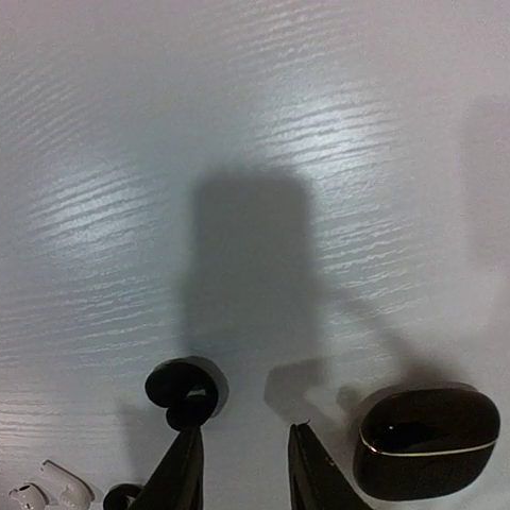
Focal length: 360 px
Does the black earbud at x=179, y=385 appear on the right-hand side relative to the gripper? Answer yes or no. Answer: No
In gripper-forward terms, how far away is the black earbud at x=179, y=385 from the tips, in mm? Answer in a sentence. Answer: Along the tool axis, the black earbud at x=179, y=385 sits beyond the tool tip by 24 mm.
